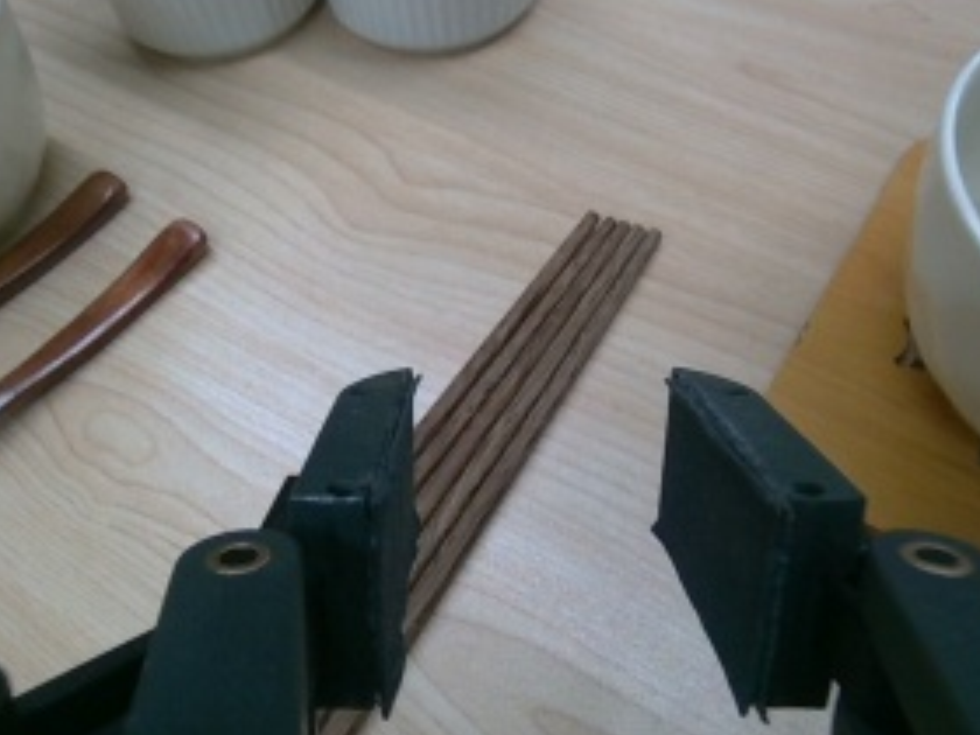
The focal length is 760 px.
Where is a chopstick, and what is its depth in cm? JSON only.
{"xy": [481, 425], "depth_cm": 20.1}
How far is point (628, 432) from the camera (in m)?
0.200
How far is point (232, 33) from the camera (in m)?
0.284
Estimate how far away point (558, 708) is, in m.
0.168
